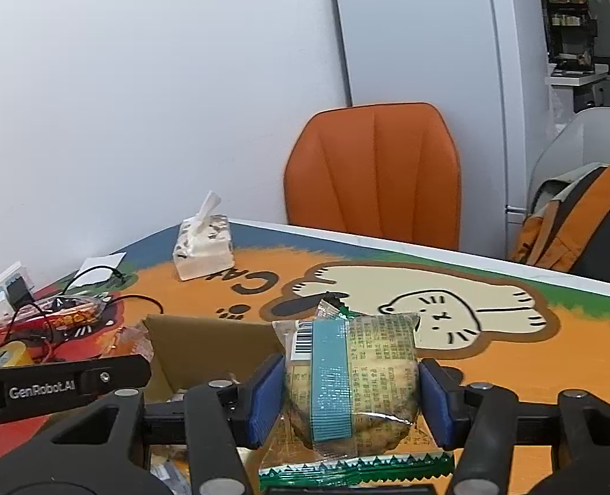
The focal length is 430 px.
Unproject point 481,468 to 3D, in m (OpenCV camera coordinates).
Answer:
(0.028, 0.036, 0.059)

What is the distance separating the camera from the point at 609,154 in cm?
72.4

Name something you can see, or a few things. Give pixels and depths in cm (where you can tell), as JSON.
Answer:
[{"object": "box", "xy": [176, 344], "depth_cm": 33.9}, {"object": "clear green-banded cake packet", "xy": [353, 384]}]

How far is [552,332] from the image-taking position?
0.377 metres

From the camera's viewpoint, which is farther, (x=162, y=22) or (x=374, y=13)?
(x=374, y=13)

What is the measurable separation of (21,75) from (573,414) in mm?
924

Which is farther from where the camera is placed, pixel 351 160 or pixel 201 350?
pixel 351 160

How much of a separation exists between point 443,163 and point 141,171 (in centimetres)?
71.7

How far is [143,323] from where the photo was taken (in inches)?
13.49

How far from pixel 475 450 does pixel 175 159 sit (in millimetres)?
976

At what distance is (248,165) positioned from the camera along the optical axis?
109.8 centimetres

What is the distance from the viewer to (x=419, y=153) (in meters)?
1.075

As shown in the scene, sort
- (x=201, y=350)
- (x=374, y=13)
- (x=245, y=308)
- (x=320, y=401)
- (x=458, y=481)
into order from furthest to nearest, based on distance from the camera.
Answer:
(x=374, y=13)
(x=245, y=308)
(x=201, y=350)
(x=320, y=401)
(x=458, y=481)

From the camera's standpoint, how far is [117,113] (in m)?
0.831

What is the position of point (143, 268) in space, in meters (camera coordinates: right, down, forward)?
(-0.289, 0.035, 0.737)

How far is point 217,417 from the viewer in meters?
0.083

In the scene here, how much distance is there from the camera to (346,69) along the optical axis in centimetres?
128.9

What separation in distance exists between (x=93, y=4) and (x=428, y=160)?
0.883 m
